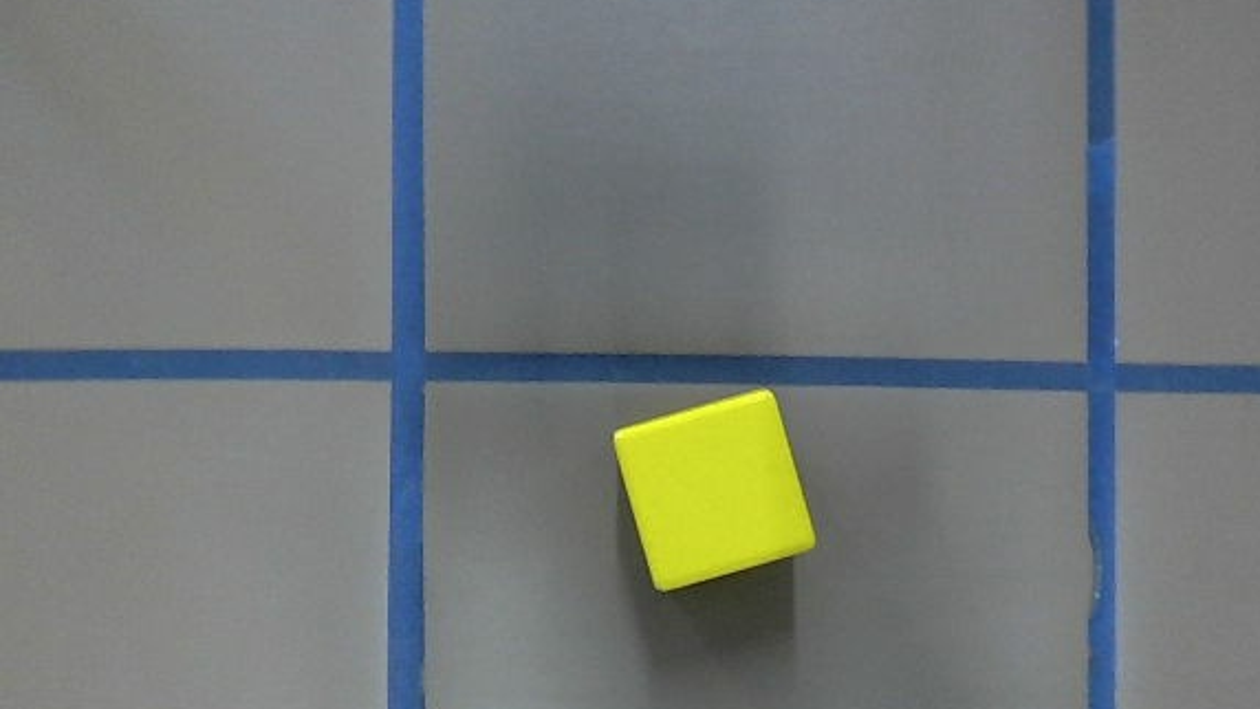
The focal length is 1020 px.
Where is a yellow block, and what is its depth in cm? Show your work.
Position in the image: (708, 472)
Edge pixels: (691, 410), (737, 571)
Size in the image = √((737 - 691)² + (571 - 410)²) = 167 px
Physical size ≈ 4.9 cm
Depth = focal length × physical size / size in the image = 1020 × 4.9 / 167 = 29.9 cm
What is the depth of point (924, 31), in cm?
34.7
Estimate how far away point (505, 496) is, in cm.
33.4
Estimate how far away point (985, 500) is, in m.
0.345
